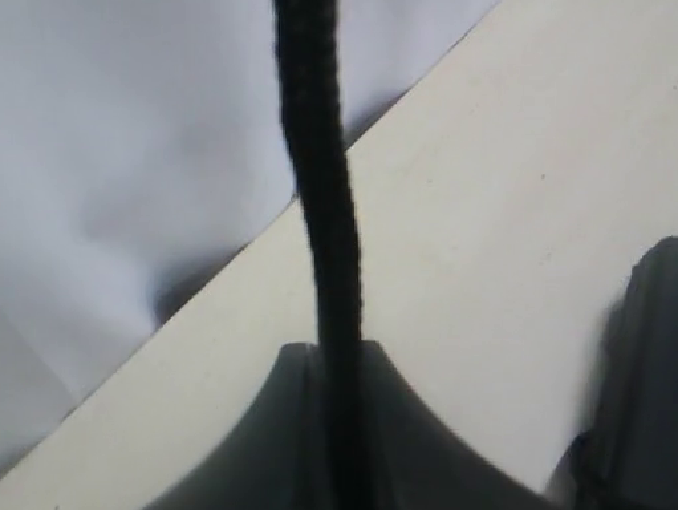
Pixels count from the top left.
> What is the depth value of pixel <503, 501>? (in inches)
~3 inches
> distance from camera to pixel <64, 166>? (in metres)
~0.29 metres
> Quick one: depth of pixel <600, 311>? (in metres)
~0.41 metres
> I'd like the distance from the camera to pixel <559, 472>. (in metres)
~0.36 metres
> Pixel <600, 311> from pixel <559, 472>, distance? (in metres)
~0.11 metres
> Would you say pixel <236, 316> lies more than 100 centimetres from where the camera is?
no
